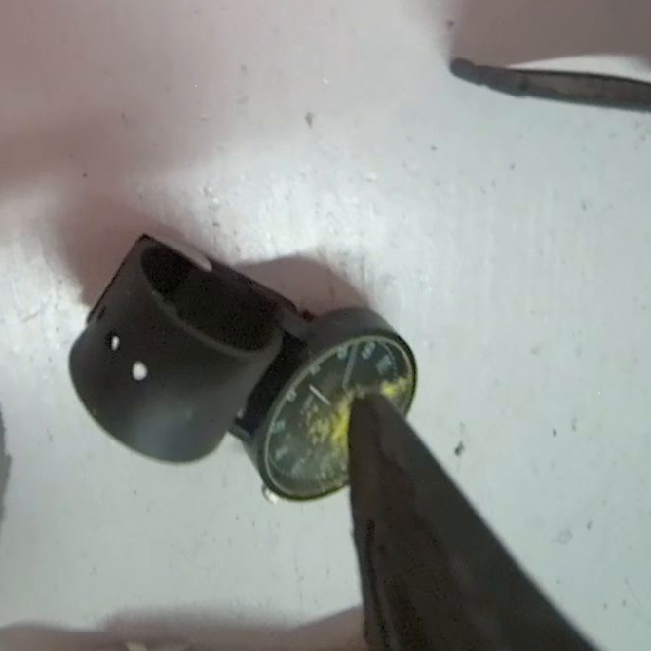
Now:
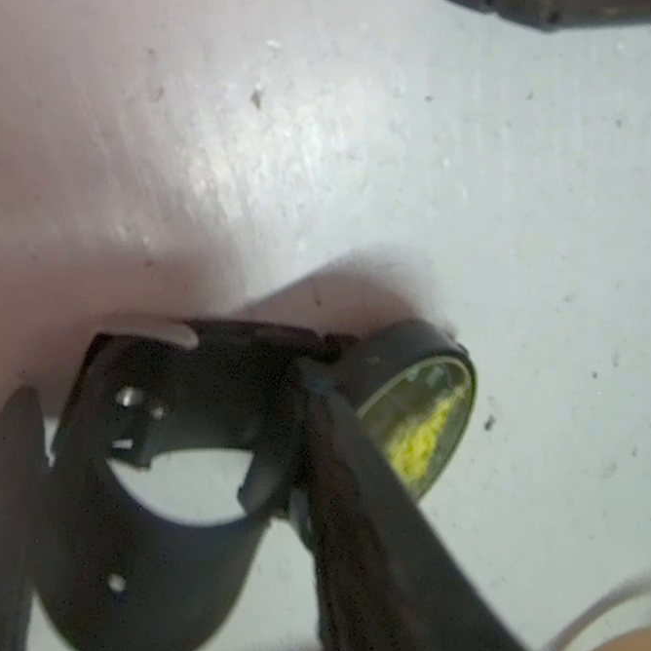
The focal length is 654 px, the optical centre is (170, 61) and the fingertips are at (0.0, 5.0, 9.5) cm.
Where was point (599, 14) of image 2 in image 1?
[555, 91]
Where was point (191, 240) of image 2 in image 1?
[246, 211]
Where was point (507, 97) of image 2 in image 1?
[494, 162]
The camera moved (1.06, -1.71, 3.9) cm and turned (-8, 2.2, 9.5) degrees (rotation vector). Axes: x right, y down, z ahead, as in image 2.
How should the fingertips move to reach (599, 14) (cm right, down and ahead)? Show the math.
Match in image 1: (555, 91)
Lens distortion: small
Corrected for the turn = (555, 91) rotated by (8, -2.2, -9.5) degrees = (518, -61)
Shift in x = 518 − 599 = -81 px
Pixels from centre = 518 − 170 = 348 px
Depth = (focal length × move right − pixels from centre × move ahead) / shift = (654 × 1.06 − 348 × 3.9) / (-81) = (693.24 − 1357.2) / (-81) = -663.96 / (-81) = 8.2 cm
Right of the camera = (x − centre x) × depth / focal length = (599 − 170) × 8.2 / 654 = 5.4 cm
Down from the camera = (y − centre y) × depth / focal length = (14 − 61) × 8.2 / 654 = -0.6 cm
From the fingertips = (right, down, depth) − fingertips = (5.4, -0.6, 8.2) − (0.0, 5.0, 9.5) = (5.4, -5.6, -1.3) cm
Would the fingertips close on that exact spot? no
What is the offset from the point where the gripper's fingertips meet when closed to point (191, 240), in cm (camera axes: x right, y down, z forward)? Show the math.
Match in image 1: (246, 211)
Lens distortion: small
Corrected for the turn = (246, 211) rotated by (8, -2.2, -9.5) degrees = (235, 105)
Shift in y = 105 − 240 = -135 px
Pixels from centre = 105 − 61 = 44 px
Depth = (focal length × move down − pixels from centre × move ahead) / shift = (654 × (-1.71) − 44 × 3.9) / (-135) = (-1118.34 − 171.6) / (-135) = -1289.94 / (-135) = 9.6 cm
Right of the camera ≈ 0.3 cm
Down from the camera ≈ 2.4 cm
From the fingertips = (right, down, depth) − fingertips = (0.3, 2.4, 9.6) − (0.0, 5.0, 9.5) = (0.3, -2.6, 0.1) cm
Would the fingertips close on that exact spot? no
